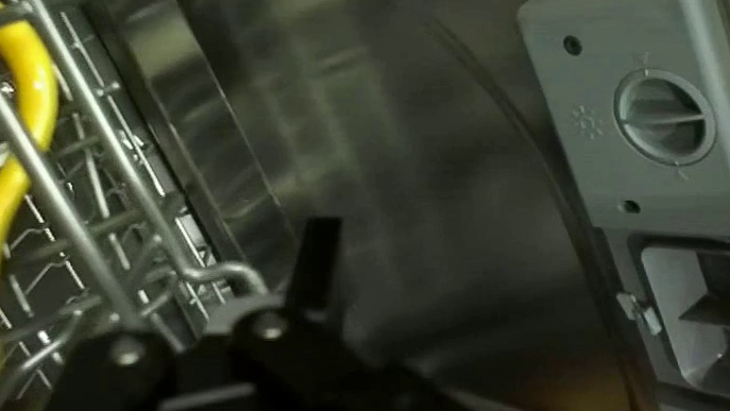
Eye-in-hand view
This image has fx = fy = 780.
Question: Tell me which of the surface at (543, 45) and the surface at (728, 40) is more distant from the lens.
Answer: That's the surface at (543, 45).

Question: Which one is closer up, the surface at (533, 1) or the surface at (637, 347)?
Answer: The surface at (533, 1) is the nearer one.

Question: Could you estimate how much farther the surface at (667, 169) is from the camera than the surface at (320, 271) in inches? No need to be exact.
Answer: About 6 inches further away.

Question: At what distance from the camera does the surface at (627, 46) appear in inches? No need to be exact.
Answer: That's 11 inches.

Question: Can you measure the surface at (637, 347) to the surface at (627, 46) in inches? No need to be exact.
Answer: ~6 inches

